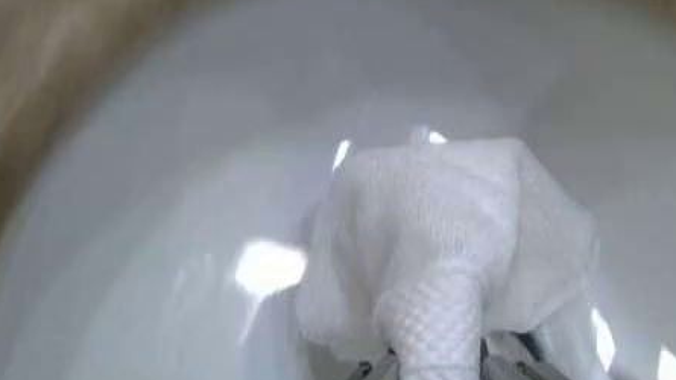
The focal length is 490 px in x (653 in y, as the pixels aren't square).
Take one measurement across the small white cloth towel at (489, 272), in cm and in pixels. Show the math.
Actual span ≈ 12.3 cm
Edge pixels: (306, 272), (588, 272)
Span in pixels = 588 - 306 = 282 px
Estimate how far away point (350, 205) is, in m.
0.21
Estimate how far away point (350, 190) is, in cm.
20.6
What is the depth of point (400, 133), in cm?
29.7
